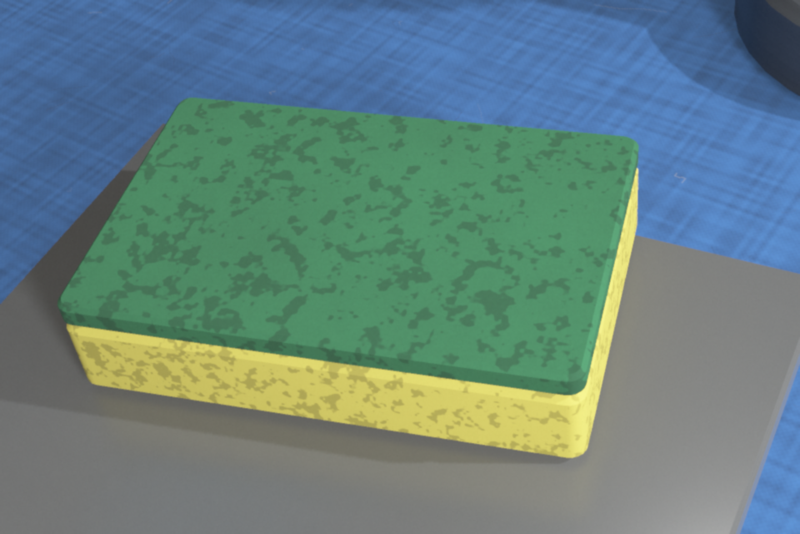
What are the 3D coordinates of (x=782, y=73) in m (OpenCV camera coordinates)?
(0.133, -0.067, 0.467)

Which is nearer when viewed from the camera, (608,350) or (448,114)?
(608,350)

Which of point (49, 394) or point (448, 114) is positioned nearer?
point (49, 394)

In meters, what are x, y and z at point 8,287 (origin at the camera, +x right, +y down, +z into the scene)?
(-0.130, 0.007, 0.445)

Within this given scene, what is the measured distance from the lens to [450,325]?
0.26 meters

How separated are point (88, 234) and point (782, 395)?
0.558ft

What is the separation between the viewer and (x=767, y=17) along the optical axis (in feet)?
1.52

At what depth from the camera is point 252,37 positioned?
0.53 m

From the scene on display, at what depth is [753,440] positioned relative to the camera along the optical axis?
0.879 feet

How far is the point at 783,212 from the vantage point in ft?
1.41

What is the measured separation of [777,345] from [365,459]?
0.298 ft

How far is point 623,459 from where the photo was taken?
0.27 metres

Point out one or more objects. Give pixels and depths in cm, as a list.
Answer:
- sponge [366,271]: 27.6 cm

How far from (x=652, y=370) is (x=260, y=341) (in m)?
0.08

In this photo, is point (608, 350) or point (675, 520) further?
point (608, 350)

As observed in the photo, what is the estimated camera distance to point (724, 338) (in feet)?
0.94

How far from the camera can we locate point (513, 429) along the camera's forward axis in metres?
0.27

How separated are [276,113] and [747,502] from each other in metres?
0.14
